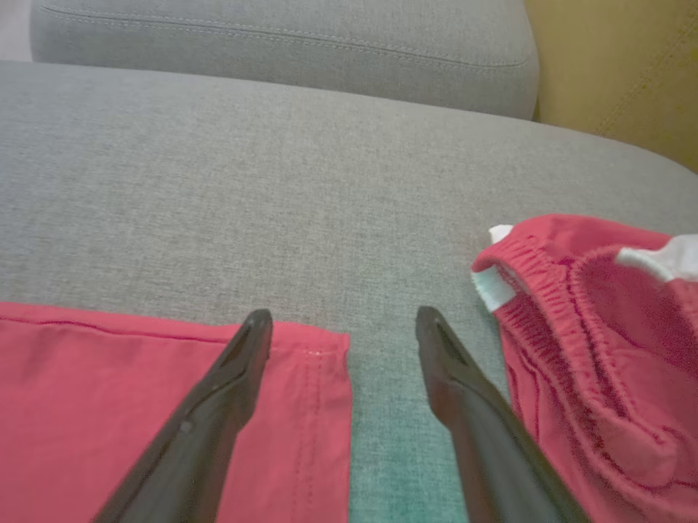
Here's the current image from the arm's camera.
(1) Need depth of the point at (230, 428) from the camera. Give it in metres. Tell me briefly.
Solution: It's 0.072 m away.
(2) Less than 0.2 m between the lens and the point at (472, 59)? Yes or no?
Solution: No.
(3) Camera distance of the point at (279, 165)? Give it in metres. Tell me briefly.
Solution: Roughly 0.193 m.
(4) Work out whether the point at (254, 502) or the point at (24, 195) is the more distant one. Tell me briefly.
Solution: Looks like the point at (24, 195).
